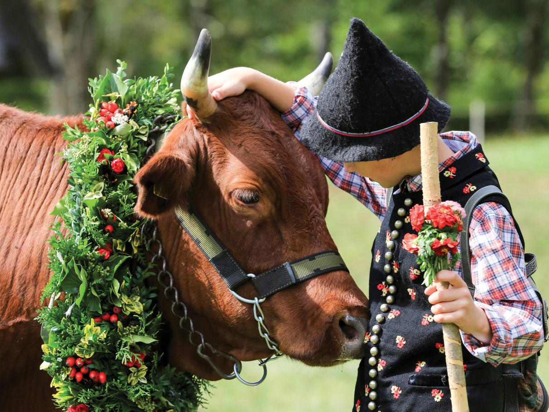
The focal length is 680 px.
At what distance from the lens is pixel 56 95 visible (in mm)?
19709

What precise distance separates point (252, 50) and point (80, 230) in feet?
127

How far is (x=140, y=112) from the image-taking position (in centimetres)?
344

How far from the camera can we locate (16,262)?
128 inches

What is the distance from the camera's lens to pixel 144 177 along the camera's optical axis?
2.99 m

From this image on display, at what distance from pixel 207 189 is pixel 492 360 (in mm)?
1490

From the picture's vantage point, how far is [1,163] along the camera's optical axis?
347 cm

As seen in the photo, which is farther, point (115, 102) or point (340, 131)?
point (115, 102)

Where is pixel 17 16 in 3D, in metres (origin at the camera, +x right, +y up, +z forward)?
(-6.61, 4.88, 17.36)

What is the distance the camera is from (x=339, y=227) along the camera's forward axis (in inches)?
565

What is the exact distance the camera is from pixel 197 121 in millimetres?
3315

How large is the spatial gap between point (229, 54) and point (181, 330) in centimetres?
3704

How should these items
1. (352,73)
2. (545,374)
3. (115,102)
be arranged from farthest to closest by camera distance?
(545,374), (115,102), (352,73)

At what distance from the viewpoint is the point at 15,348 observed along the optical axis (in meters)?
3.23

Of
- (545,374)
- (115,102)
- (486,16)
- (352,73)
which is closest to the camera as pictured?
(352,73)

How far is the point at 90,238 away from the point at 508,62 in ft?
152

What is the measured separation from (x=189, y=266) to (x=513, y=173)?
1698 cm

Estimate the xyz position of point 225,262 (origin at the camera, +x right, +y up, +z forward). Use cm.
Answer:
(-23, -27, 317)

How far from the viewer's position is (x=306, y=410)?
7.07m

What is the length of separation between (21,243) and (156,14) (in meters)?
32.7

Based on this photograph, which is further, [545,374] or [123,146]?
[545,374]

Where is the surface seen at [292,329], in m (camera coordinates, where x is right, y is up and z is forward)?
(0.08, -0.57, 3.10)

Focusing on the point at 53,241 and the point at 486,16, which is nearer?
the point at 53,241
